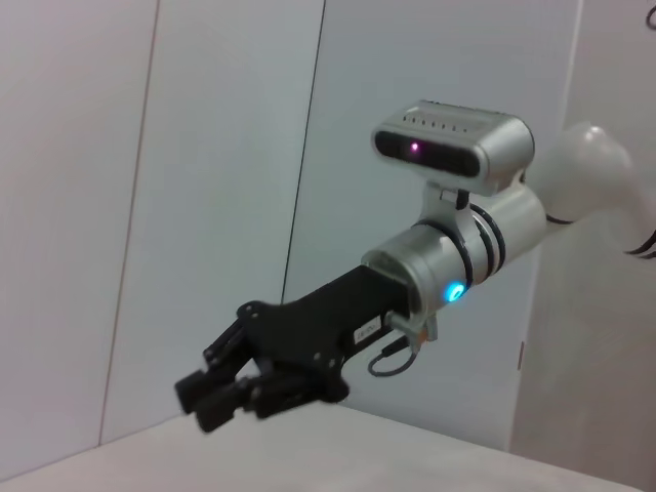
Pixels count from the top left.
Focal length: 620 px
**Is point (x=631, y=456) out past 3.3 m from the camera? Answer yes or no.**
no

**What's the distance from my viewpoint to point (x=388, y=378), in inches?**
That's 39.5 in.

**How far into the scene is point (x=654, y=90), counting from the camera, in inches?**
That's 72.1 in.

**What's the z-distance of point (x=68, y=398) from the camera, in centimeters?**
Around 65.0 cm.

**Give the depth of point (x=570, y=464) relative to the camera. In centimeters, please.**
Approximately 178.7 cm.

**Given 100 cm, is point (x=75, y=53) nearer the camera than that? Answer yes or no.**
yes

